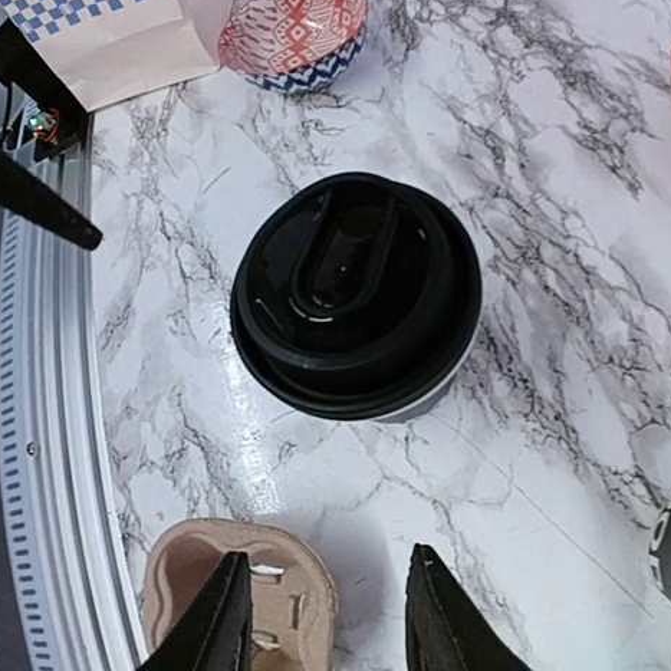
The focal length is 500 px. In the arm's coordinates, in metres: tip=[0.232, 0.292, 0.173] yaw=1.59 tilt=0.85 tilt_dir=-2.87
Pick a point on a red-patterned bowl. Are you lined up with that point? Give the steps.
Red-patterned bowl: at (285, 35)
Where the gripper would land if lowered straight down: (412, 528)
Gap right in the picture ≈ -0.069 m
Gap up in the picture ≈ 0.371 m
Picture right, in the arm's axes = (cos(yaw), sin(yaw)) = (cos(1.59), sin(1.59)) = (-0.019, 1.000)
Picture up, in the arm's axes = (-sin(yaw), cos(yaw)) = (-1.000, -0.019)
Move = gap right × picture right + gap up × picture up = -0.069 × (-0.019, 1.000) + 0.371 × (-1.000, -0.019) = (-0.370, -0.076) m
Goal = tip + move = (0.232, 0.292) + (-0.370, -0.076) = (-0.138, 0.216) m
Length of the move = √((-0.370)² + (-0.076)²) = 0.378 m
Lined up (within 0.02 m)? 0.378 ≥ 0.02, so no
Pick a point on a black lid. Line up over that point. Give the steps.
Black lid: at (355, 276)
Where the gripper would land if lowered straight down: (412, 528)
Gap right in the picture ≈ 0.000 m
Gap up in the picture ≈ 0.085 m
Picture right, in the arm's axes = (cos(yaw), sin(yaw)) = (cos(1.59), sin(1.59)) = (-0.019, 1.000)
Picture up, in the arm's axes = (-sin(yaw), cos(yaw)) = (-1.000, -0.019)
Move = gap right × picture right + gap up × picture up = 0.000 × (-0.019, 1.000) + 0.085 × (-1.000, -0.019) = (-0.085, -0.002) m
Goal = tip + move = (0.232, 0.292) + (-0.085, -0.002) = (0.147, 0.290) m
Length of the move = √((-0.085)² + (-0.002)²) = 0.085 m
Lined up already (within 0.02 m)? 0.085 ≥ 0.02, so no
